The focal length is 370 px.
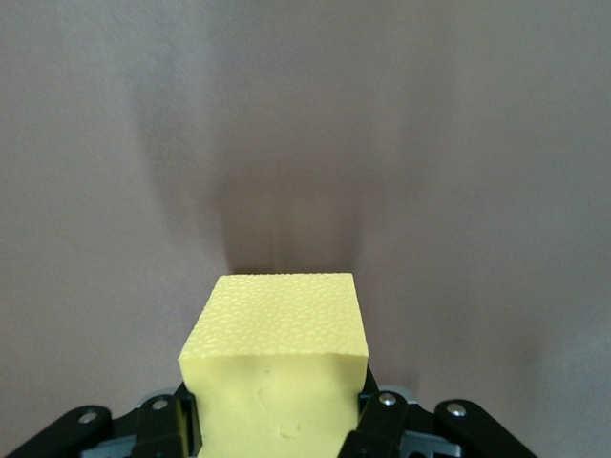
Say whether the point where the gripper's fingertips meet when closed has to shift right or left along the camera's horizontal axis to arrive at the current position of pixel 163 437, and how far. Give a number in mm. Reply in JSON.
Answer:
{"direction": "left", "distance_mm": 25}

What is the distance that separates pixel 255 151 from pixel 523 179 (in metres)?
0.141

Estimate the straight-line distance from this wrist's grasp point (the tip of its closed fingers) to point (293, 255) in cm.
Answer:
5.4

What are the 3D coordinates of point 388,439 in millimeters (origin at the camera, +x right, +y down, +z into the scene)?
(19, 50, 88)

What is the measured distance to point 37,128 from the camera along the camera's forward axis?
16.0 cm

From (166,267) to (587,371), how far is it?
10.54 inches

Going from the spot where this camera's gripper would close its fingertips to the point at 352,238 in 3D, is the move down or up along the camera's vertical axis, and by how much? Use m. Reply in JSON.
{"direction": "up", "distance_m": 0.056}

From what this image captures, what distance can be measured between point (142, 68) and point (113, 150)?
39mm

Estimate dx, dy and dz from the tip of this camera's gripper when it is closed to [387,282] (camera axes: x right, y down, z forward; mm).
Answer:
(54, -31, 38)

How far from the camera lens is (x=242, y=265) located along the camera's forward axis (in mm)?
189

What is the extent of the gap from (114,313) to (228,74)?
13.1 centimetres

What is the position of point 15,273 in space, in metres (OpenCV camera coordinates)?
(-0.141, 0.021, 0.176)

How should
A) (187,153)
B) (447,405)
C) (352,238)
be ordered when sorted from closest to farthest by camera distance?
(447,405) < (187,153) < (352,238)

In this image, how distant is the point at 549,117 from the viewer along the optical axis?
0.187m

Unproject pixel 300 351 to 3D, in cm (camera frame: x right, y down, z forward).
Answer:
(-0.2, 3.7, 11.2)

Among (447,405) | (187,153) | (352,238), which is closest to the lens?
(447,405)

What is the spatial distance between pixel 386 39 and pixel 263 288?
12.5 cm

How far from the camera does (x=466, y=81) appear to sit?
17.7 centimetres

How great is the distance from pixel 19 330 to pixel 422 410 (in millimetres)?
194

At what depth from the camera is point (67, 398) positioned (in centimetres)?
19.7

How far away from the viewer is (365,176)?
0.602 feet

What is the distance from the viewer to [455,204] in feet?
0.636

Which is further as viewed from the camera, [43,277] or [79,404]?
[79,404]

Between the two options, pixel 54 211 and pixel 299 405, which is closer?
pixel 299 405

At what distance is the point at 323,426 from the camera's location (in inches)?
4.68

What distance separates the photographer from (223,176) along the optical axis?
6.91 inches
